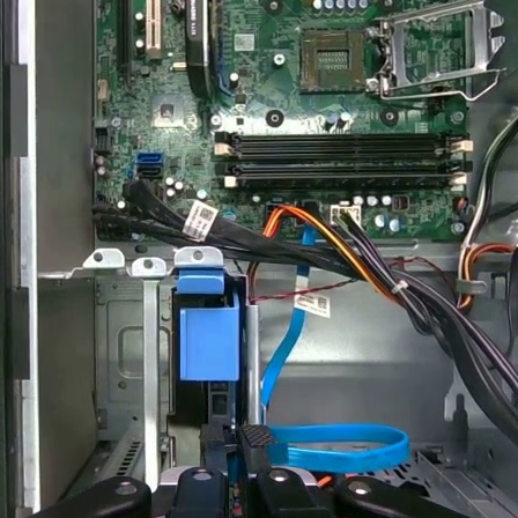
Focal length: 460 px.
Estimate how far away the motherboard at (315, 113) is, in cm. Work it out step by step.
True span ≈ 24.4 cm
Opposite edges: (96, 113), (466, 113)
Span in pixels = 466 − 96 = 370 px
Distance from the camera = focal length × true span / span in pixels = 460 × 24.4 / 370 = 30.3 cm
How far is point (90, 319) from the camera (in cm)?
30.6
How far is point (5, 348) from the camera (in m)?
0.152
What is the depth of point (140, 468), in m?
0.262
